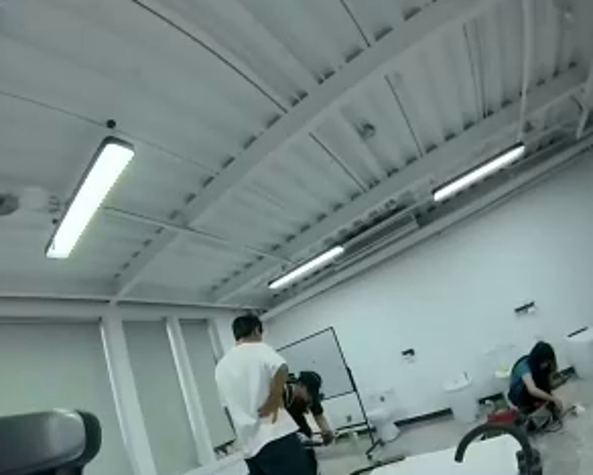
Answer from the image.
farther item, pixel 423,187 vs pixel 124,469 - pixel 423,187
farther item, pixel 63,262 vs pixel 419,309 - pixel 419,309
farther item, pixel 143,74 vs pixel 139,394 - pixel 139,394
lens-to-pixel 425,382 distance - 4.4 m
